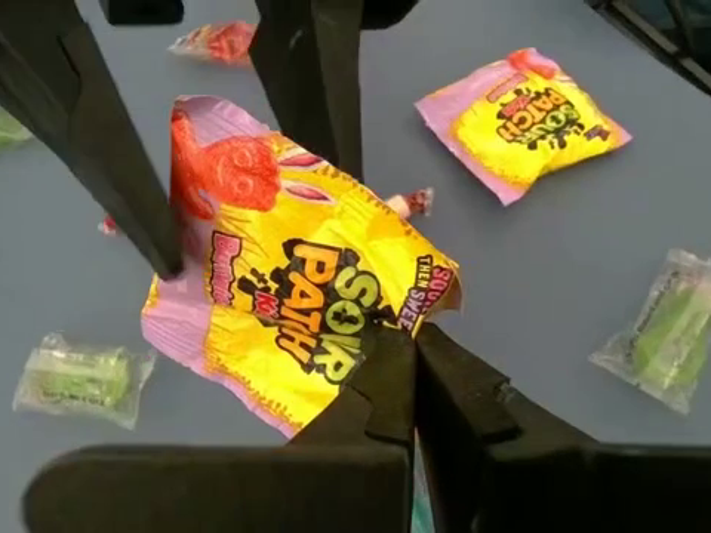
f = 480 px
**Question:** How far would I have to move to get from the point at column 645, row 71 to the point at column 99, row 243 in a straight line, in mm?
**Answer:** 302mm

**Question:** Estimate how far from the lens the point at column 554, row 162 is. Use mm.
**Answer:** 220mm

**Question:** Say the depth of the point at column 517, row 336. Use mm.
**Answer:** 203mm

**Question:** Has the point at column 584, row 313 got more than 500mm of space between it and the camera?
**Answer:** nope

